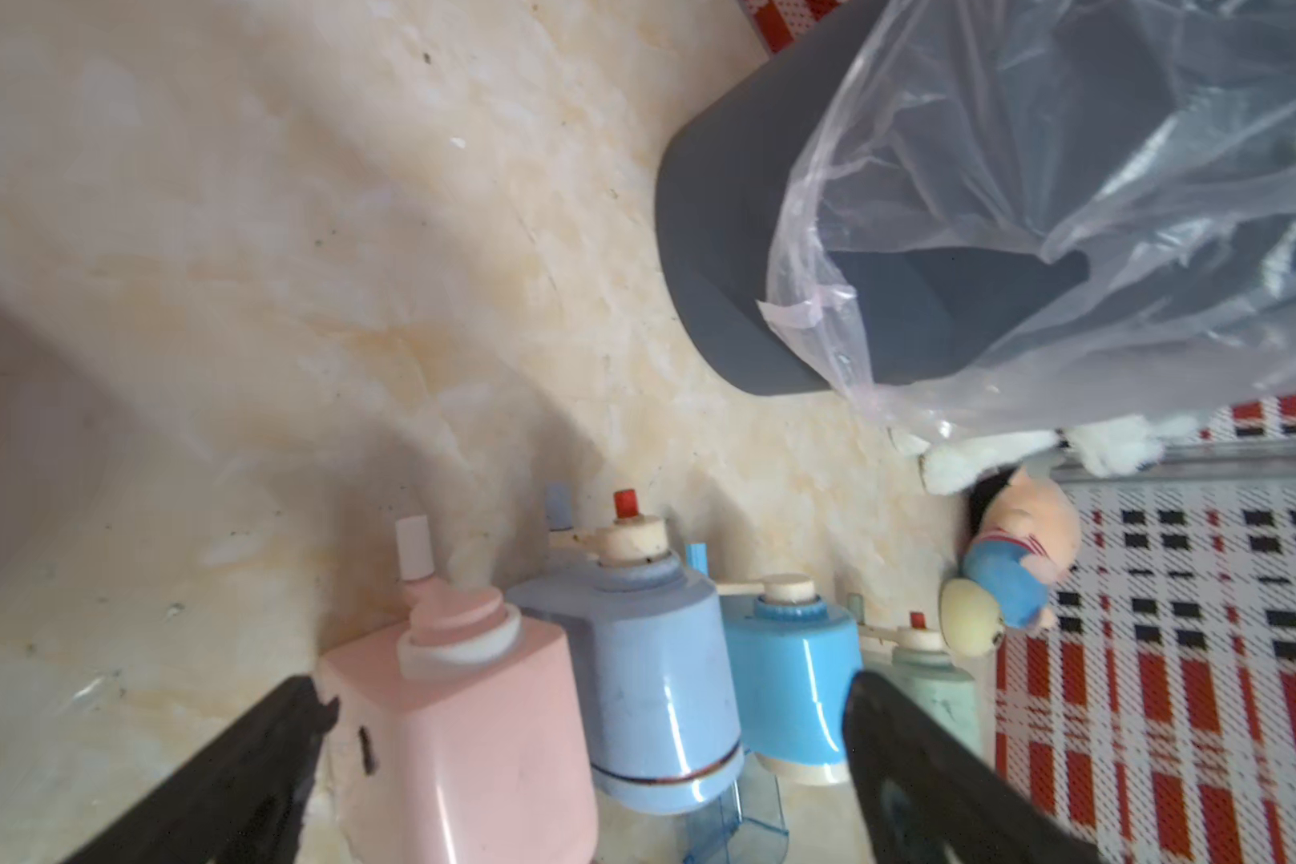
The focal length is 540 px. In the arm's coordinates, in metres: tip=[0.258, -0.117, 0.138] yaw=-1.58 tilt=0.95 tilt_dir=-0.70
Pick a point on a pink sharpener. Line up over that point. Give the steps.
Pink sharpener: pixel (461, 773)
Spot straight below the gripper: (398, 635)
Error right in the image ≈ 0.005 m
Error up in the image ≈ -0.026 m
Image right, in the arm's axes = (cos(yaw), sin(yaw)) = (cos(-1.58), sin(-1.58)) = (-0.009, -1.000)
Image up, in the arm's axes = (-sin(yaw), cos(yaw)) = (1.000, -0.009)
Move = error right × image right + error up × image up = 0.005 × (-0.009, -1.000) + (-0.026) × (1.000, -0.009) = (-0.026, -0.005) m
Goal = tip + move = (0.258, -0.117) + (-0.026, -0.005) = (0.232, -0.122) m
Distance to move = √((-0.026)² + (-0.005)²) = 0.026 m
Lined up before the move (within 0.02 m)? 0.026 ≥ 0.02, so no
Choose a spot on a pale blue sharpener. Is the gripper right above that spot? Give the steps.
Pale blue sharpener: pixel (637, 610)
Spot straight below the gripper: (398, 635)
Error right in the image ≈ 0.070 m
Error up in the image ≈ 0.002 m
Image right, in the arm's axes = (cos(yaw), sin(yaw)) = (cos(-1.58), sin(-1.58)) = (-0.009, -1.000)
Image up, in the arm's axes = (-sin(yaw), cos(yaw)) = (1.000, -0.009)
Move = error right × image right + error up × image up = 0.070 × (-0.009, -1.000) + 0.002 × (1.000, -0.009) = (0.001, -0.070) m
Goal = tip + move = (0.258, -0.117) + (0.001, -0.070) = (0.259, -0.187) m
Distance to move = √(0.001² + (-0.070)²) = 0.070 m
Lined up (within 0.02 m)? 0.070 ≥ 0.02, so no
